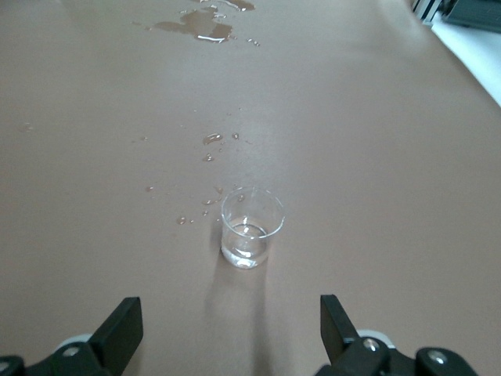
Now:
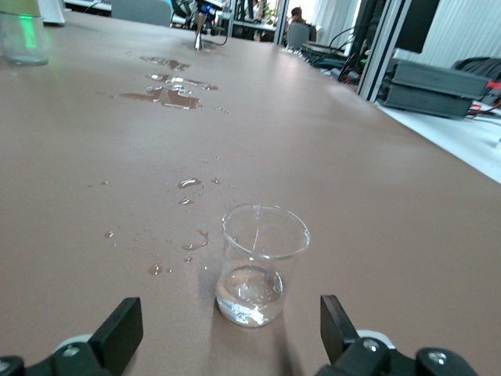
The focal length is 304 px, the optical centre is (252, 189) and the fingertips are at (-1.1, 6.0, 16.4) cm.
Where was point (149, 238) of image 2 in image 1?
[177, 193]
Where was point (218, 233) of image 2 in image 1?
[230, 190]
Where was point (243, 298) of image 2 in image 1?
[238, 251]
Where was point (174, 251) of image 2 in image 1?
[196, 205]
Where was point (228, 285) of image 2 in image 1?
[228, 241]
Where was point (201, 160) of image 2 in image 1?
[226, 111]
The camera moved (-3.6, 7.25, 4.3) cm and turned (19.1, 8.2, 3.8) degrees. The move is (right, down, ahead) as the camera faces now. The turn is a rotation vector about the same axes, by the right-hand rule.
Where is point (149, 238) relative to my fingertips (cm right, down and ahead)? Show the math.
Match in image 1: (177, 193)
Lens distortion: small
Without the rotation = (177, 193) rotated by (-19.1, -8.2, -3.8) degrees = (126, 309)
Shift in y = 309 - 238 = 71 px
Pixels from centre = 309 - 189 = 120 px
Depth = (focal length * move down - pixels from centre * move ahead) / shift = (304 * 7.25 - 120 * 4.3) / 71 = (2204 - 516) / 71 = 1688 / 71 = 23.8 cm
Right of the camera = (x - centre x) * depth / focal length = (149 - 252) * 23.8 / 304 = -8.1 cm
Down from the camera = (y - centre y) * depth / focal length = (238 - 189) * 23.8 / 304 = 3.8 cm
Offset = (right, down, depth) - fingertips = (-8.1, 3.8, 23.8) - (-1.1, 6.0, 16.4) = (-7.0, -2.2, 7.4) cm
Between the fingers? no
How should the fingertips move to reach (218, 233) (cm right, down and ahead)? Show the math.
Match in image 1: (230, 190)
Lens distortion: small
Without the rotation = (230, 190) rotated by (-19.1, -8.2, -3.8) degrees = (186, 300)
Shift in y = 300 - 233 = 67 px
Pixels from centre = 300 - 189 = 111 px
Depth = (focal length * move down - pixels from centre * move ahead) / shift = (304 * 7.25 - 111 * 4.3) / 67 = (2204 - 477.3) / 67 = 1726.7 / 67 = 25.8 cm
Right of the camera = (x - centre x) * depth / focal length = (218 - 252) * 25.8 / 304 = -2.9 cm
Down from the camera = (y - centre y) * depth / focal length = (233 - 189) * 25.8 / 304 = 3.7 cm
Offset = (right, down, depth) - fingertips = (-2.9, 3.7, 25.8) - (-1.1, 6.0, 16.4) = (-1.8, -2.3, 9.4) cm
Between the fingers? no
